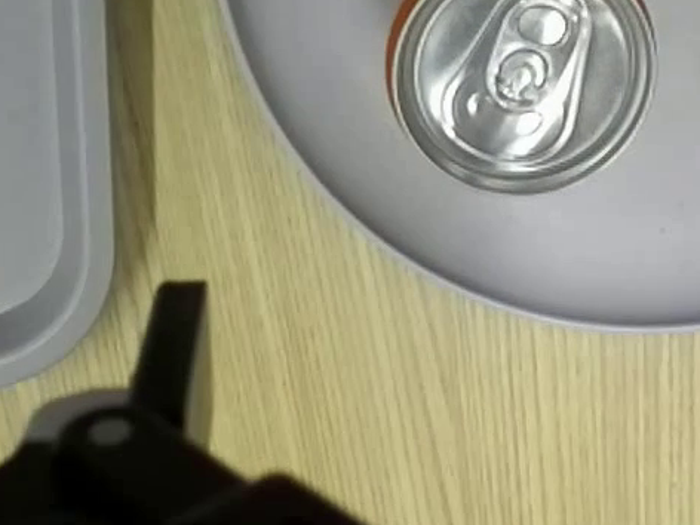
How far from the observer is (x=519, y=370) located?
377mm

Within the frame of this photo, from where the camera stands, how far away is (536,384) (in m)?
0.379

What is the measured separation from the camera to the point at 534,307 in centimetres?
35.1

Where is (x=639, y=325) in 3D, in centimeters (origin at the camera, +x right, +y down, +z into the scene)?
(9.2, 2.0, 35.1)

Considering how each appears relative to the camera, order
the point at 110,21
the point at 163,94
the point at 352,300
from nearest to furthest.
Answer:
the point at 110,21
the point at 163,94
the point at 352,300

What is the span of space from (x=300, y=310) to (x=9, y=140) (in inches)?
4.37

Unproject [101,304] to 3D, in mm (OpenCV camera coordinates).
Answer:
(-81, 14, 349)

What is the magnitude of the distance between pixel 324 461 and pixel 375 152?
12.0 cm

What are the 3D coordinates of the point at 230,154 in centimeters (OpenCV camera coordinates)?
(-3.9, -3.5, 34.6)

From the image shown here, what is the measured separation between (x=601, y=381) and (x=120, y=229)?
0.171m

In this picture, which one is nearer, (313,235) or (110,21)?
(110,21)

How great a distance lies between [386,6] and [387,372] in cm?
12.7

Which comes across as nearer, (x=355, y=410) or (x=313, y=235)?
(x=313, y=235)

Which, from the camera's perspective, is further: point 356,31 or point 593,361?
point 593,361

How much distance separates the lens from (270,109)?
12.72 inches

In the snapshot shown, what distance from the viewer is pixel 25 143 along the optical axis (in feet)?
1.119

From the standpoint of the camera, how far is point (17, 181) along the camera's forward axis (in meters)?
0.346

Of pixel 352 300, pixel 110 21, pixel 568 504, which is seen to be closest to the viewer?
pixel 110 21

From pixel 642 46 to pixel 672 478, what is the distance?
0.215 metres

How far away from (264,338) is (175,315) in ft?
0.756

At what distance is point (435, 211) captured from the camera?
345 mm

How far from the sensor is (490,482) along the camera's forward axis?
39.5cm

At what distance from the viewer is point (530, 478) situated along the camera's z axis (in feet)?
1.293
